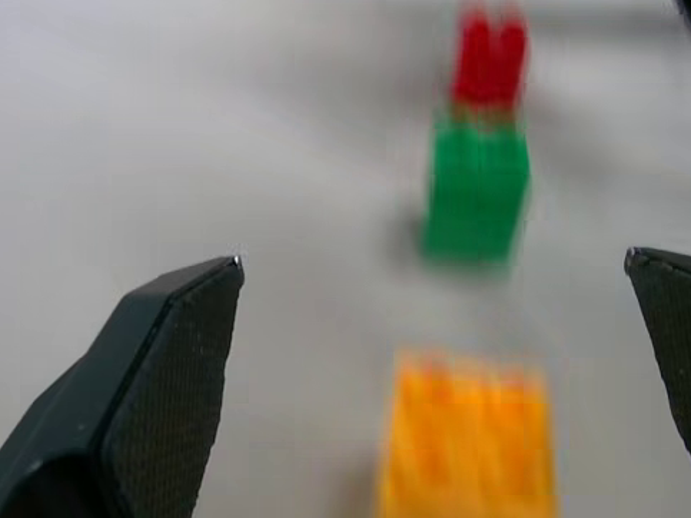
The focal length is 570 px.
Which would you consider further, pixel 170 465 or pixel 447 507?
pixel 447 507

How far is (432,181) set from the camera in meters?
0.173

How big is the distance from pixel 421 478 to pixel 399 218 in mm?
116

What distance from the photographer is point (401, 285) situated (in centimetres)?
18.3

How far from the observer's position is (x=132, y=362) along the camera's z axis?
0.066 metres

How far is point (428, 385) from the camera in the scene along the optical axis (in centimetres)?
12.0

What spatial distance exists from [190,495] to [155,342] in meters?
0.023

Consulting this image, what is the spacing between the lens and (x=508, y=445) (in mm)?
110

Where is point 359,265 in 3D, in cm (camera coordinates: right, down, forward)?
(0.5, 0.2, 18.9)

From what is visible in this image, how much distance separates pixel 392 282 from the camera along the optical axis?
0.184 meters

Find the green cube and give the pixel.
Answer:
(478, 185)

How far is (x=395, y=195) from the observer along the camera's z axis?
21.5 cm

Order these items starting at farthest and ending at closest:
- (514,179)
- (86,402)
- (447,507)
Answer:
1. (514,179)
2. (447,507)
3. (86,402)

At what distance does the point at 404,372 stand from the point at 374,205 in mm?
99

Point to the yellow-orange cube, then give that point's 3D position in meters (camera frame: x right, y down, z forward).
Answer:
[465, 472], at (0.023, 0.041, 0.106)

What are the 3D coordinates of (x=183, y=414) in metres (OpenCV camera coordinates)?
(-0.021, 0.020, 0.075)

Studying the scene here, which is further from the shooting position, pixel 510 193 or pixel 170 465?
pixel 510 193

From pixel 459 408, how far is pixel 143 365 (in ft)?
0.233

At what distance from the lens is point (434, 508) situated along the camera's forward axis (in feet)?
0.337
